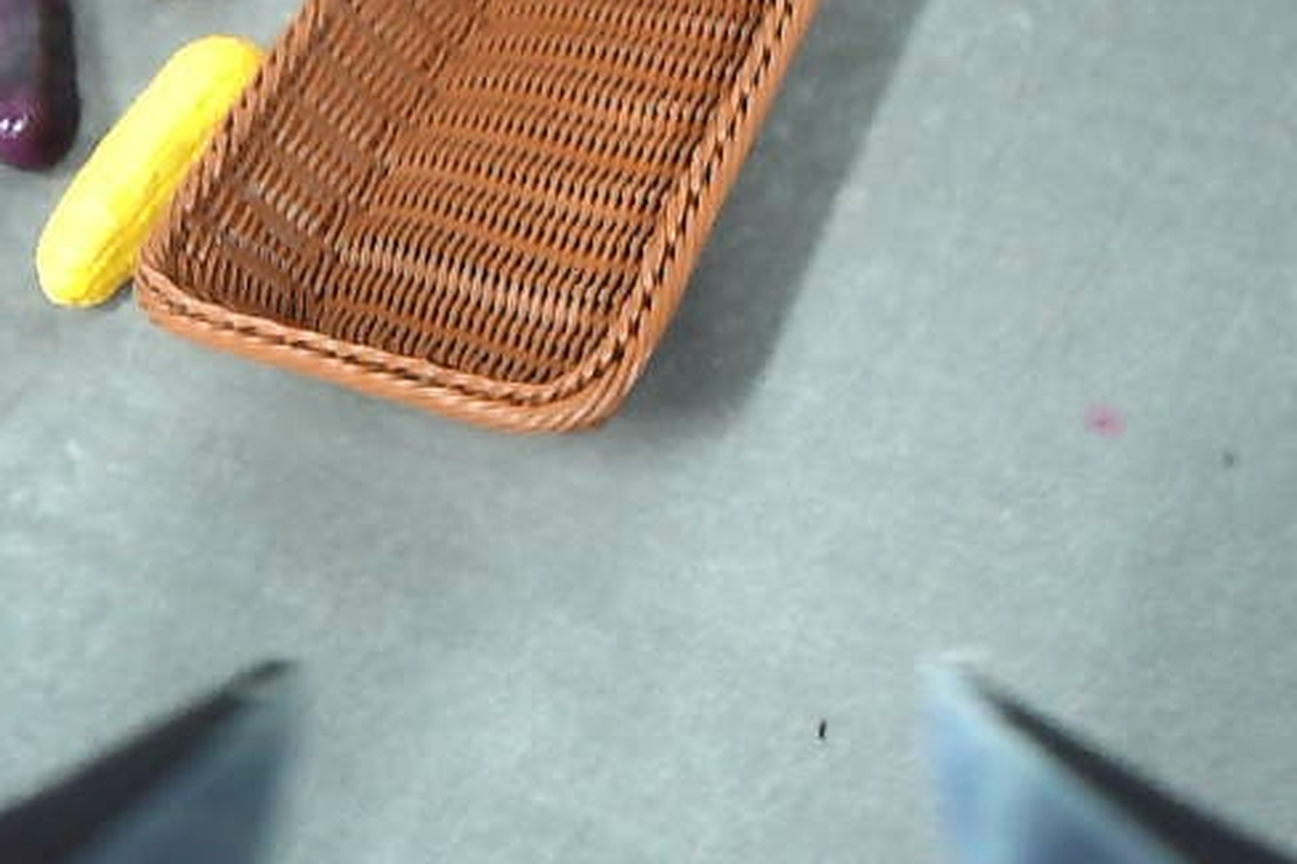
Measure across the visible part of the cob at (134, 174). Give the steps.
Actual size ≈ 12.9 cm
Edge pixels: (54, 304), (221, 35)
Apparent size = sqrt((221 - 54)^2 + (304 - 35)^2) = 317 px
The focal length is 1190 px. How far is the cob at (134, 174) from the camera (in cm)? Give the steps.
Depth = focal length * actual size / apparent size = 1190 * 12.9 / 317 = 48.4 cm
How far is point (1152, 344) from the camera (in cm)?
38.3
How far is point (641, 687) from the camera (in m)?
0.37
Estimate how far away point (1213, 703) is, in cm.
33.2
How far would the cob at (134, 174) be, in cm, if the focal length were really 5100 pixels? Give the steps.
Depth = focal length * actual size / apparent size = 5100 * 12.9 / 317 = 207.5 cm
